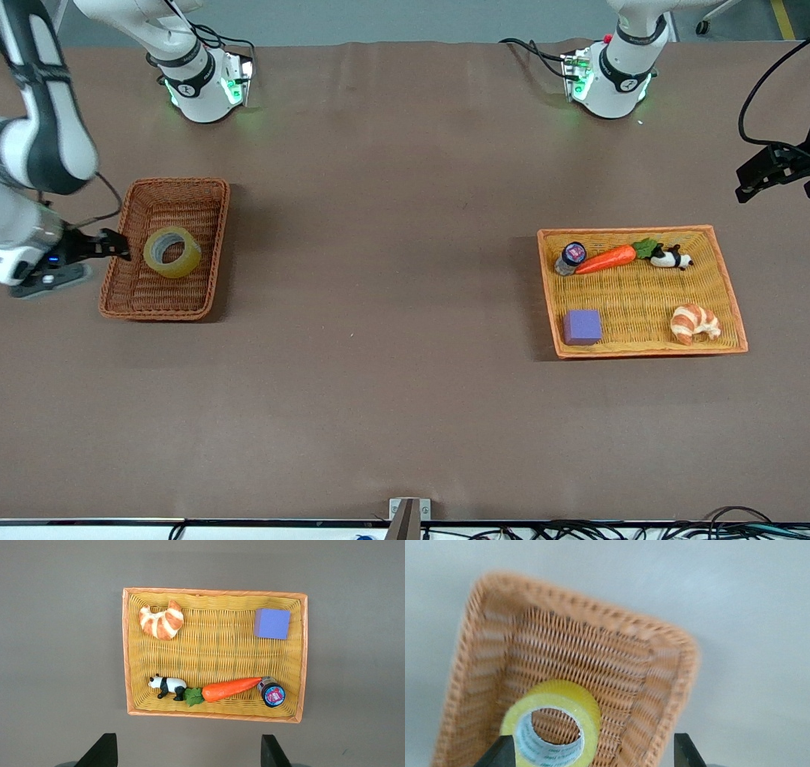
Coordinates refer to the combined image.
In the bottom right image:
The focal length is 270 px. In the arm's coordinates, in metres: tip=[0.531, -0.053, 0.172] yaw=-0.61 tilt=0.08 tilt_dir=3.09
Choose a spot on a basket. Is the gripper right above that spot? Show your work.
Basket: pixel (661, 681)
Going straight down, the gripper lands at: (611, 668)
Offset right in the picture ≈ 0.056 m
Offset up in the picture ≈ -0.007 m
Picture right, in the arm's axes = (cos(yaw), sin(yaw)) = (cos(-0.61), sin(-0.61)) = (0.820, -0.573)
Picture up, in the arm's axes = (-sin(yaw), cos(yaw)) = (0.573, 0.820)
Move = offset right · picture right + offset up · picture up = 0.056 · (0.820, -0.573) + (-0.007) · (0.573, 0.820) = (0.042, -0.038) m
New position = tip + move = (0.531, -0.053) + (0.042, -0.038) = (0.573, -0.091) m
Length of the move = √(0.042² + (-0.038)²) = 0.057 m
Lined up (within 0.02 m)? 0.057 ≥ 0.02, so no
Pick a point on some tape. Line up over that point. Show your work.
Tape: pixel (591, 713)
Going straight down, the gripper lands at: (611, 668)
Offset right in the picture ≈ -0.022 m
Offset up in the picture ≈ -0.046 m
Picture right, in the arm's axes = (cos(yaw), sin(yaw)) = (cos(-0.61), sin(-0.61)) = (0.820, -0.573)
Picture up, in the arm's axes = (-sin(yaw), cos(yaw)) = (0.573, 0.820)
Move = offset right · picture right + offset up · picture up = -0.022 · (0.820, -0.573) + (-0.046) · (0.573, 0.820) = (-0.044, -0.025) m
New position = tip + move = (0.531, -0.053) + (-0.044, -0.025) = (0.487, -0.078) m
Length of the move = √((-0.044)² + (-0.025)²) = 0.051 m
Lined up already (within 0.02 m)? 0.051 ≥ 0.02, so no
